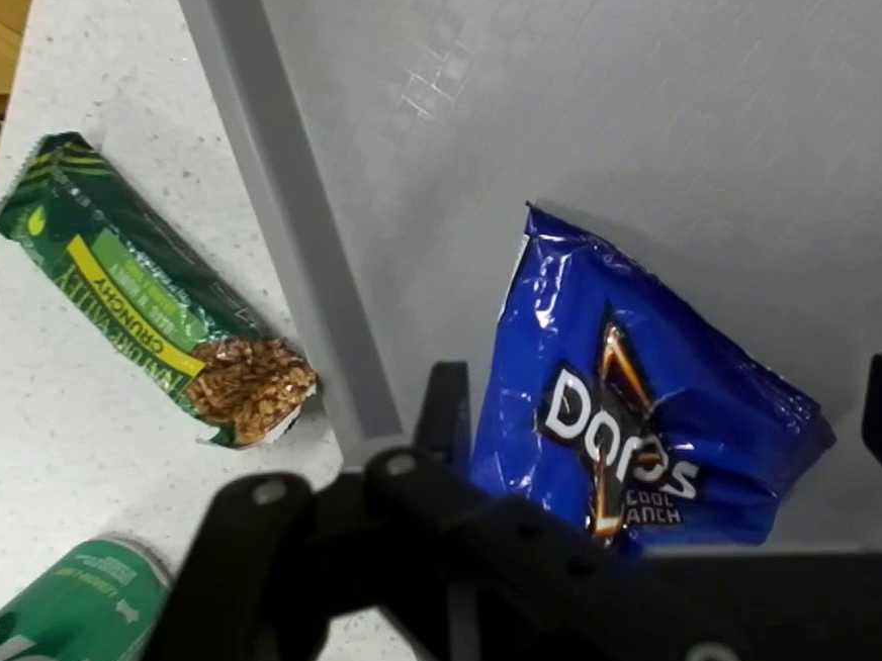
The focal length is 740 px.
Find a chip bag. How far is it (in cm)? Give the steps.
Location: (646, 432)
Edges: (496, 343), (798, 477)
Size in the image = √((798 - 496)² + (477 - 343)²) = 330 px
Physical size ≈ 10.2 cm
Distance = focal length · physical size / size in the image = 740 · 10.2 / 330 = 22.9 cm
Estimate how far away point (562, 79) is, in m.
0.236
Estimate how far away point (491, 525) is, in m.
0.092
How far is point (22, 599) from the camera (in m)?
0.300
